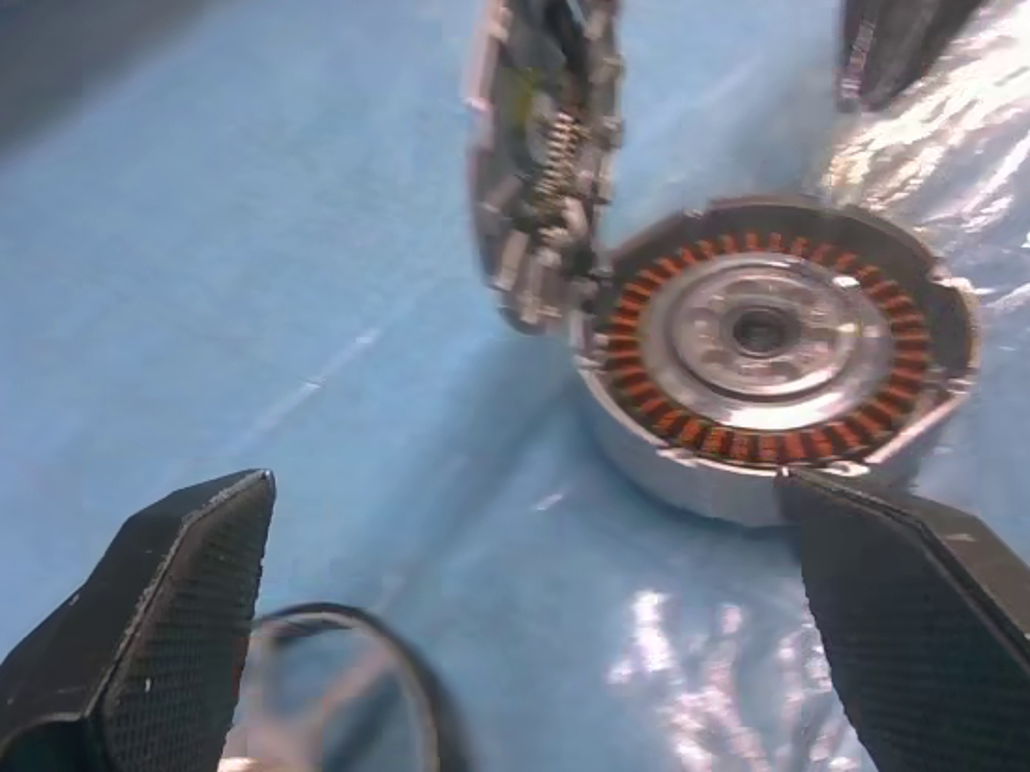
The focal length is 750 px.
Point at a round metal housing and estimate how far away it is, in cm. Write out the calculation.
Pixel: (776, 332)
Endpoints: (596, 316), (956, 406)
Size in the image = sqrt((956 - 596)^2 + (406 - 316)^2) = 371 px
True size: about 8.2 cm
Distance from the camera = focal length * true size / size in the image = 750 * 8.2 / 371 = 16.6 cm
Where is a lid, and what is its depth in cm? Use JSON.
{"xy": [547, 62], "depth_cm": 16.1}
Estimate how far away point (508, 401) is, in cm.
21.1
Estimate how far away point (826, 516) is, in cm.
9.0
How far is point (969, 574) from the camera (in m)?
0.067
